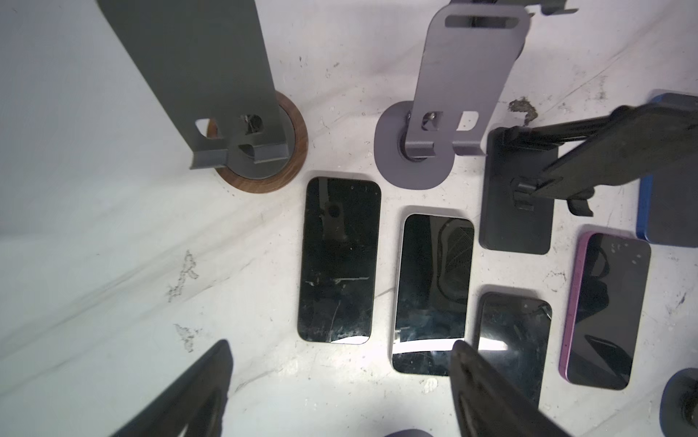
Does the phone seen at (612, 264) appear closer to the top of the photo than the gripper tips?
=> Yes.
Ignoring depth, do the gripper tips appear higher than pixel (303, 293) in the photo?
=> No.
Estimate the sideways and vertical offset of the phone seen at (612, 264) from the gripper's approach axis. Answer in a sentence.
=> The gripper should go 277 mm to the right and 67 mm down.
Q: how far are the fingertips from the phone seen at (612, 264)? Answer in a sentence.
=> The phone seen at (612, 264) sits 317 mm from the gripper's fingertips.
